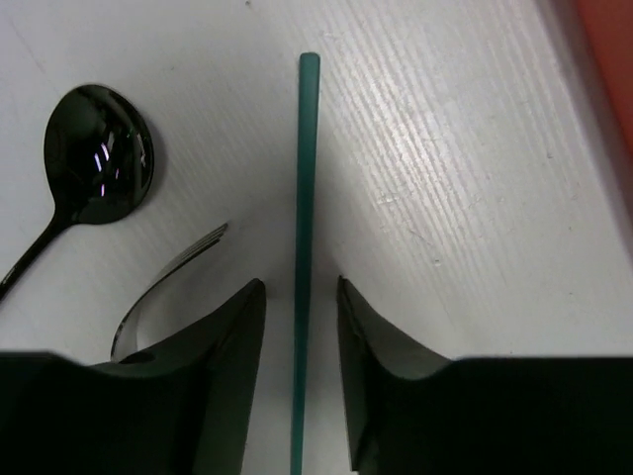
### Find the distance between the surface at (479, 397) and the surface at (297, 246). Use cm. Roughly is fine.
Around 12 cm.

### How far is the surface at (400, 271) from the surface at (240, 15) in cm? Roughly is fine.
Around 10 cm.

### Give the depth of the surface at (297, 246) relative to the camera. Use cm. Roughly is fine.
Looks like 14 cm.

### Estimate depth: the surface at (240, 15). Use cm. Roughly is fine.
The surface at (240, 15) sits about 13 cm away.

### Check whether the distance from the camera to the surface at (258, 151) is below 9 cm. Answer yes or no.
No.

